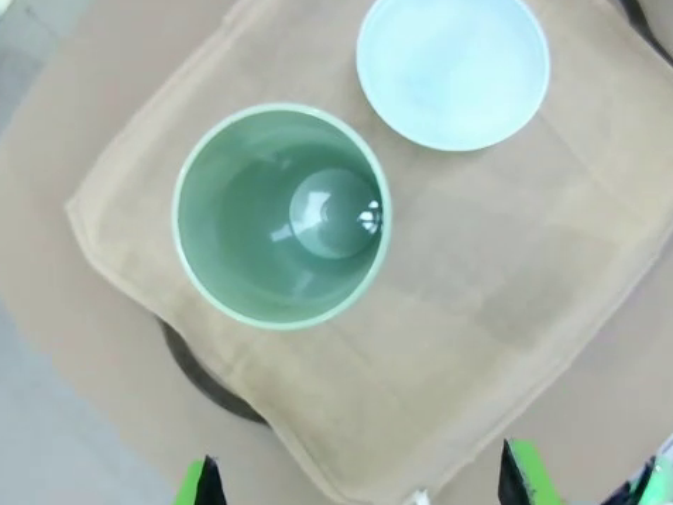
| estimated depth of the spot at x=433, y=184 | 13 in |
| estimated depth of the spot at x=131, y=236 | 14 in |
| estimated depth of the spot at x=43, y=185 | 15 in |
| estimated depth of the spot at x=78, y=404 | 54 in |
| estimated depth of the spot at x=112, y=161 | 15 in |
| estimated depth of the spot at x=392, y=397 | 14 in |
